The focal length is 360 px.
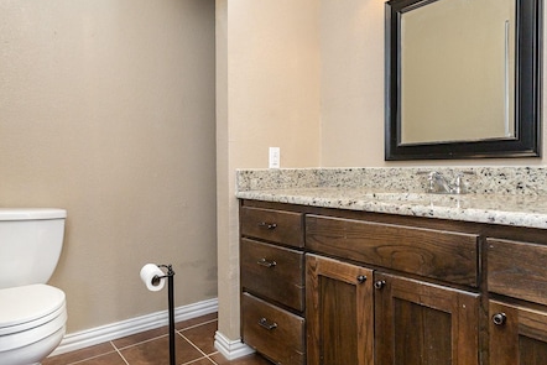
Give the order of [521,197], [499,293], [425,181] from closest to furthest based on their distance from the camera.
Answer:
1. [499,293]
2. [521,197]
3. [425,181]

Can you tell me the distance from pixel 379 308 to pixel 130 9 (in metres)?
1.97

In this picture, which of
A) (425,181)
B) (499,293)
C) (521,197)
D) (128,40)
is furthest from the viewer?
(128,40)

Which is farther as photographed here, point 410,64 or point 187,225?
point 187,225

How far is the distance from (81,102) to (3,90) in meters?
0.34

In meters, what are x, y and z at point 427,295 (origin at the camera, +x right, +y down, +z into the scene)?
(0.44, 0.33, 1.08)

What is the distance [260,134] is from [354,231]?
0.82m

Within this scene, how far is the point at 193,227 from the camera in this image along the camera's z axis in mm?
2283

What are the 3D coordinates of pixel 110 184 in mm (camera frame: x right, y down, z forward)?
(-917, 13, 1933)

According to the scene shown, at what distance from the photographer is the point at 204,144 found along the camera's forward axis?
2304mm

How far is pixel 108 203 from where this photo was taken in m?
1.93

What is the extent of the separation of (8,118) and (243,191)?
1182 millimetres

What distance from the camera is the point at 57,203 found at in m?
1.76

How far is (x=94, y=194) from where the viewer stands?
1.88 m

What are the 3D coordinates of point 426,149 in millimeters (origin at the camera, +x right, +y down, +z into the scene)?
(686, -154, 1673)

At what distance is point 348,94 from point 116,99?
1290mm

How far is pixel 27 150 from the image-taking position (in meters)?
1.66

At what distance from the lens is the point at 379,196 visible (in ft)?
5.42

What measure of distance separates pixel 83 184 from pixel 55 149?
231 millimetres

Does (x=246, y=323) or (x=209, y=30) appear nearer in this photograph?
(x=246, y=323)

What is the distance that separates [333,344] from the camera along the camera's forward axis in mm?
1361

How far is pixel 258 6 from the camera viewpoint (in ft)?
5.99
